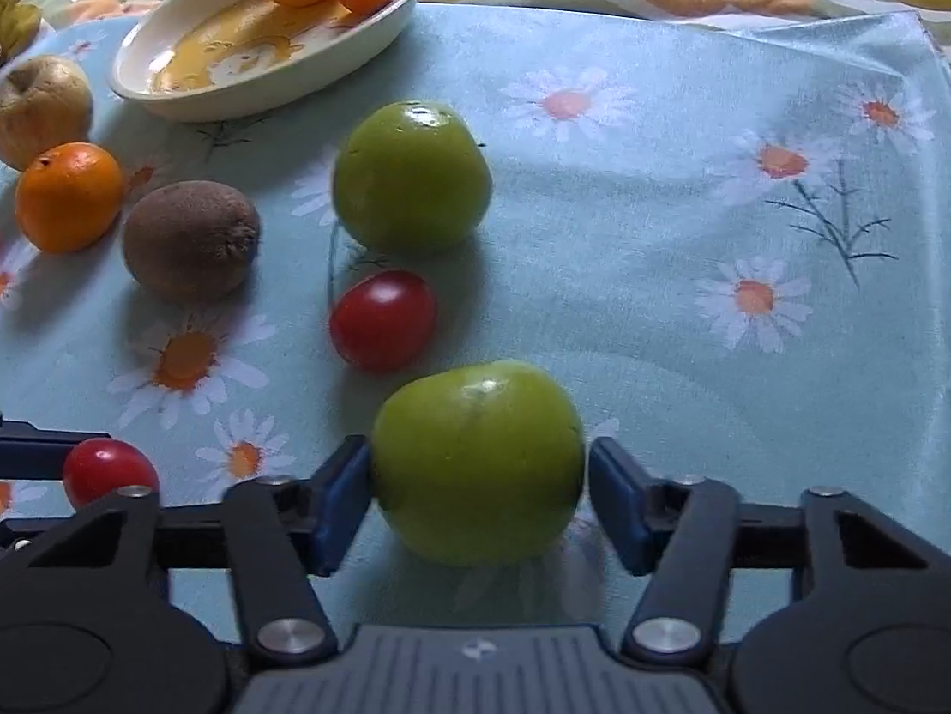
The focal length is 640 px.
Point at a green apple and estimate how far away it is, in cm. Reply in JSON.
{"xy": [478, 454], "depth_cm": 12.0}
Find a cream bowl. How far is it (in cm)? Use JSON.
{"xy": [150, 44], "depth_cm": 35.2}
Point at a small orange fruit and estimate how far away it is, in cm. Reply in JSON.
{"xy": [69, 195], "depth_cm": 24.3}
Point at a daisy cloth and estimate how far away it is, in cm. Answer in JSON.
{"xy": [736, 241], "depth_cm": 21.6}
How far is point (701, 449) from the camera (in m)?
0.17
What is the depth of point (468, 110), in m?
0.28
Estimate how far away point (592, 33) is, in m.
0.31
